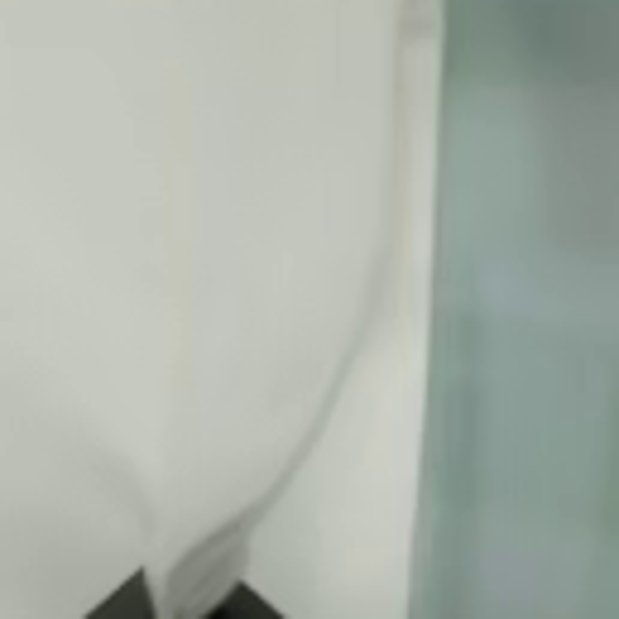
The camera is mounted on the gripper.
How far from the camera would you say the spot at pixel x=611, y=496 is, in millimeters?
I'd estimate 216 millimeters.
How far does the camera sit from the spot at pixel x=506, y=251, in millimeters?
Depth: 209 millimeters.
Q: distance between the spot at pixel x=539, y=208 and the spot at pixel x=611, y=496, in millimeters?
Close to 57 millimeters.
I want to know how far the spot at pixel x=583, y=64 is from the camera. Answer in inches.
Approximately 7.6 inches.
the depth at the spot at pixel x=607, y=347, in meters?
Looks like 0.207 meters.
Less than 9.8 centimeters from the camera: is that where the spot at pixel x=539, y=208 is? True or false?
False
